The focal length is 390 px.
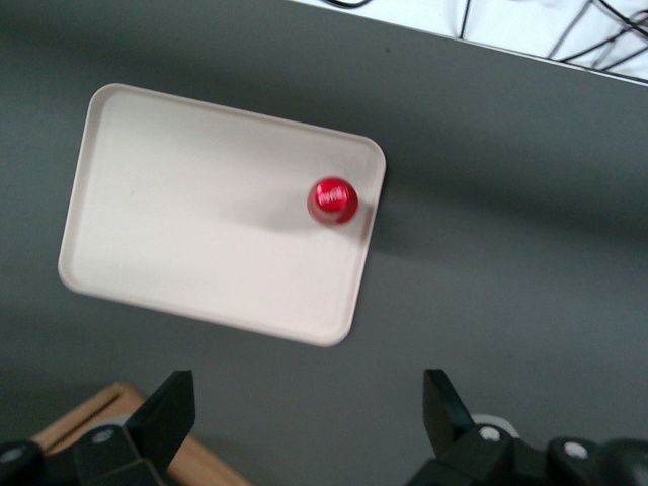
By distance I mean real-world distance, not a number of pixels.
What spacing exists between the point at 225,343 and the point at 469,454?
0.46m

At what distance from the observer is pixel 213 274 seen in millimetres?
504

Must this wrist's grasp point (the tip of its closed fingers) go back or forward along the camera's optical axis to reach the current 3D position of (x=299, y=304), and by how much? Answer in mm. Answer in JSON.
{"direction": "forward", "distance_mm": 350}

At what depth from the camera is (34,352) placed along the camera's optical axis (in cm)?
50.7

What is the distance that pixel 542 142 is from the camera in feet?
1.64

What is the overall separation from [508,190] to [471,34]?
206 millimetres

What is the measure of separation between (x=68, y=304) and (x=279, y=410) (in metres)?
0.31

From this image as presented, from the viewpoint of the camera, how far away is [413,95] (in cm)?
49.7

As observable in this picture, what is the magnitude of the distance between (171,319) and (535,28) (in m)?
0.60

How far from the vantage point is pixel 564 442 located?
91 mm

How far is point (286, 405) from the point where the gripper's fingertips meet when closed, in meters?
0.39

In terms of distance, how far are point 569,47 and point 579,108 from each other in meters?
0.08

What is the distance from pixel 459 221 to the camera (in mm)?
502

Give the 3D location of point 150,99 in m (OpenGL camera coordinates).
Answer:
(-0.228, 0.184, -0.496)

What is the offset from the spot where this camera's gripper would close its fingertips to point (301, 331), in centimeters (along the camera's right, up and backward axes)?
(-2.6, -6.1, -35.1)

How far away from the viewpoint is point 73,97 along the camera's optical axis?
49.6cm

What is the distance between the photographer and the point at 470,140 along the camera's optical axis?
1.637 ft

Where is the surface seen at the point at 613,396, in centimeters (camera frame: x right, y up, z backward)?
(37.5, -20.2, -51.0)

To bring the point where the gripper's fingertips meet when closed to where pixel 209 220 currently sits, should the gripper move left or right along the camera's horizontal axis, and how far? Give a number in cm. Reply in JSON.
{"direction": "left", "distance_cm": 14.4}

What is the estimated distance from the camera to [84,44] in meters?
0.49

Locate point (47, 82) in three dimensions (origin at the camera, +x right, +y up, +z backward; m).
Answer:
(-0.361, 0.206, -0.495)

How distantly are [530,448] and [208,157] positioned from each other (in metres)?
0.48
